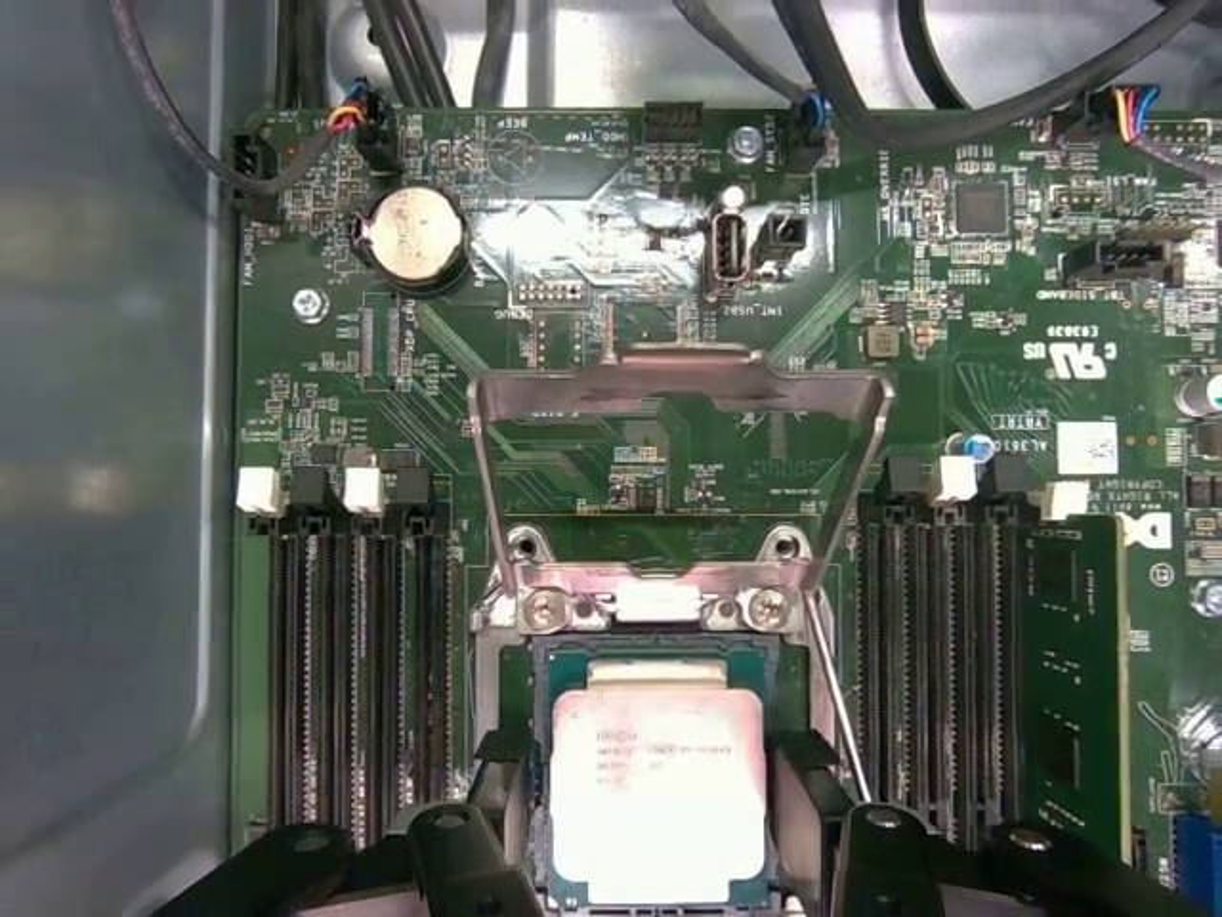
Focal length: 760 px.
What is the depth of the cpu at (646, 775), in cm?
15.1
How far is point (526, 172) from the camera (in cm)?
16.5
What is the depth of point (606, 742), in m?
0.150
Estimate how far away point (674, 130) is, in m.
0.163
